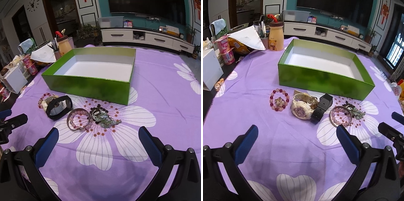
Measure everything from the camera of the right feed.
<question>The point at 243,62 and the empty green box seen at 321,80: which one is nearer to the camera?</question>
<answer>Between the point at 243,62 and the empty green box seen at 321,80, the lens is nearest to the empty green box seen at 321,80.</answer>
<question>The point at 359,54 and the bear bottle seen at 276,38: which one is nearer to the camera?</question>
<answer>Between the point at 359,54 and the bear bottle seen at 276,38, the lens is nearest to the bear bottle seen at 276,38.</answer>
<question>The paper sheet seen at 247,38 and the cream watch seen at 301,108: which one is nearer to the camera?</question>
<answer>Between the paper sheet seen at 247,38 and the cream watch seen at 301,108, the lens is nearest to the cream watch.</answer>
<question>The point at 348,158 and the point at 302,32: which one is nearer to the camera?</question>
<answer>Between the point at 348,158 and the point at 302,32, the lens is nearest to the point at 348,158.</answer>
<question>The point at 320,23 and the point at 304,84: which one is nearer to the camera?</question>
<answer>Between the point at 320,23 and the point at 304,84, the lens is nearest to the point at 304,84.</answer>
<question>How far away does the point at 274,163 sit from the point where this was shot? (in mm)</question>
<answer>From where the picture was taken, the point at 274,163 is about 147 mm away.</answer>
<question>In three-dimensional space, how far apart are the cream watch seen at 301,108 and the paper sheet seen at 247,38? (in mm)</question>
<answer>A straight line from the cream watch seen at 301,108 to the paper sheet seen at 247,38 would be 408 mm long.</answer>
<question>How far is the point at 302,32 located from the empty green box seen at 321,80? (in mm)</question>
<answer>The empty green box seen at 321,80 lies at a distance from the point at 302,32 of about 1769 mm.</answer>
